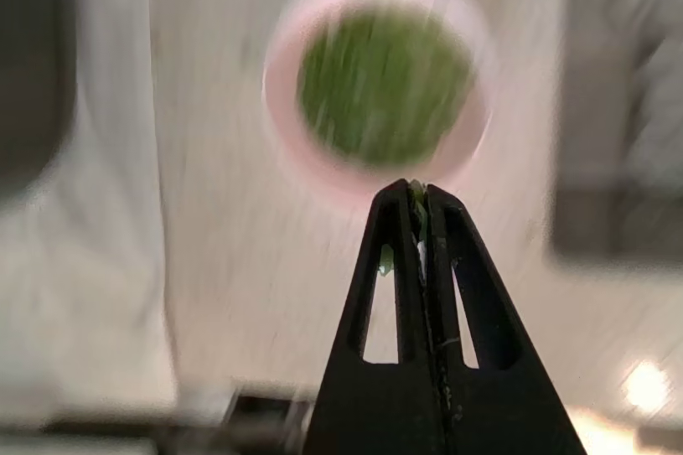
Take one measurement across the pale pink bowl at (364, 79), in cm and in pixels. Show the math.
Physical span ≈ 14.7 cm
Edges: (266, 107), (491, 45)
Span in the image = √((491 − 266)² + (107 − 45)²) = 233 px
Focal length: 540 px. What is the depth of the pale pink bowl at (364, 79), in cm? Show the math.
Depth = focal length × physical span ÷ span in the image = 540 × 14.7 ÷ 233 = 34.1 cm
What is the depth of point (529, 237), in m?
0.356
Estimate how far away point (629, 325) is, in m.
0.352
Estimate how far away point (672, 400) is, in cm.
35.1
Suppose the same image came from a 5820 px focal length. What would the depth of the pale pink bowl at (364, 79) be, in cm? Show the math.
Depth = focal length × physical span ÷ span in the image = 5820 × 14.7 ÷ 233 = 367.2 cm
